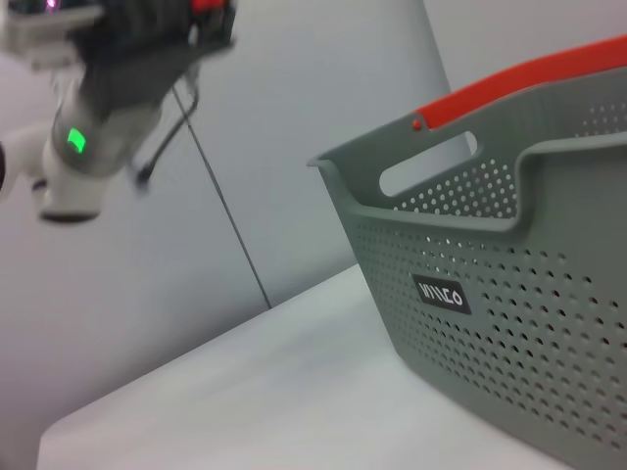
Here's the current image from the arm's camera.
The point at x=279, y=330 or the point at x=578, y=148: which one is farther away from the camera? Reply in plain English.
Given the point at x=279, y=330 and the point at x=578, y=148, the farther one from the lens is the point at x=279, y=330.
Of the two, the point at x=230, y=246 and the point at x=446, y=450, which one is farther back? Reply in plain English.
In terms of distance to the camera, between the point at x=230, y=246 and the point at x=446, y=450 the larger belongs to the point at x=230, y=246.
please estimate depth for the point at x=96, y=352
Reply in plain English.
Judging by eye, the point at x=96, y=352 is 31.2 inches from the camera.
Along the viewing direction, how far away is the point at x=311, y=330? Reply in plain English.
Looking through the camera, the point at x=311, y=330 is about 27.0 inches away.
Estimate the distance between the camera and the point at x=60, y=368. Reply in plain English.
From where the picture was taken, the point at x=60, y=368 is about 30.7 inches away.
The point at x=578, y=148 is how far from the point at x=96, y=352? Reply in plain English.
The point at x=96, y=352 and the point at x=578, y=148 sit about 28.2 inches from each other.
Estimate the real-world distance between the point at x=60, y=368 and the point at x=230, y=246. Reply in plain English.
The point at x=230, y=246 lies at a distance from the point at x=60, y=368 of about 10.6 inches.
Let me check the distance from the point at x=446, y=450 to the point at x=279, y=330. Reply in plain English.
The point at x=446, y=450 and the point at x=279, y=330 are 13.6 inches apart.
